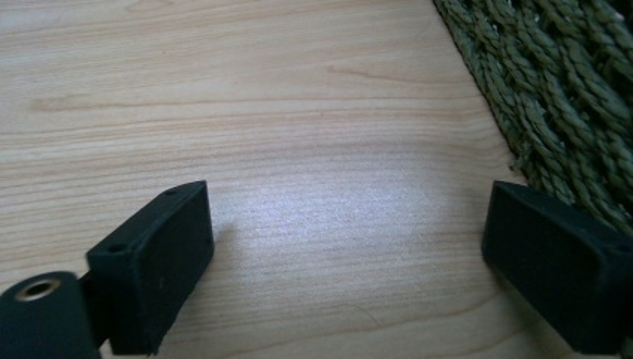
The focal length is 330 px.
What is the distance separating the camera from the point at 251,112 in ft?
0.41

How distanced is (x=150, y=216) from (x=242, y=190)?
0.04 meters

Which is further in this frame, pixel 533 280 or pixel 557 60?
pixel 557 60

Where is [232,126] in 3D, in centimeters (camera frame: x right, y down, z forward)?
(-3.2, -2.0, 12.3)

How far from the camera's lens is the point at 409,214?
10.6 cm

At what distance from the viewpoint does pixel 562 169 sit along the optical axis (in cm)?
9.6

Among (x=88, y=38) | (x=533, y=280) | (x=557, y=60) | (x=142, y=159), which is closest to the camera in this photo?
(x=533, y=280)

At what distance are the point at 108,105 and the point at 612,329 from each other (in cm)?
16.3

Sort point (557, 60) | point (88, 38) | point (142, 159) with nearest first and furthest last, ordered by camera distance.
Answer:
point (557, 60) → point (142, 159) → point (88, 38)

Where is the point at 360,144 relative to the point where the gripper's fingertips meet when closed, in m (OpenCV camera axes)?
(0.006, -0.020, 0.005)

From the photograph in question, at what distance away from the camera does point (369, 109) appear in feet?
0.41

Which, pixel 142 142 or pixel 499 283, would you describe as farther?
pixel 142 142

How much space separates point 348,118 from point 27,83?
13.2cm

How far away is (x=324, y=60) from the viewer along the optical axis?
0.14m

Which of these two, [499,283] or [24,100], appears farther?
[24,100]

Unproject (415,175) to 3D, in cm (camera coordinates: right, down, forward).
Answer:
(3.4, -0.1, 11.3)

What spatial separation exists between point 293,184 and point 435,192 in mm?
48

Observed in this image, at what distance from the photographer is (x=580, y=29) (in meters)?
0.09

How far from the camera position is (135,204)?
0.11 metres

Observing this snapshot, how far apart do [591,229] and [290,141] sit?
88 millimetres

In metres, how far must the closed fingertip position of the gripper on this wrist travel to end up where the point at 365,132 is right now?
0.03

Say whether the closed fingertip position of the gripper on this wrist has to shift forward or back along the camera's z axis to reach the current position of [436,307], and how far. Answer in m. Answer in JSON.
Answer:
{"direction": "back", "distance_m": 0.021}

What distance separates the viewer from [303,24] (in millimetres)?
149

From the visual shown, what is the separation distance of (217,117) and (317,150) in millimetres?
41

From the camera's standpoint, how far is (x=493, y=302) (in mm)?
93

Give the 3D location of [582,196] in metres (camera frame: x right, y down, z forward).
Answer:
(0.074, 0.005, 0.089)

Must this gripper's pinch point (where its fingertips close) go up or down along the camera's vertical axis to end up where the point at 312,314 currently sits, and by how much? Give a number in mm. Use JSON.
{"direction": "down", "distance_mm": 31}
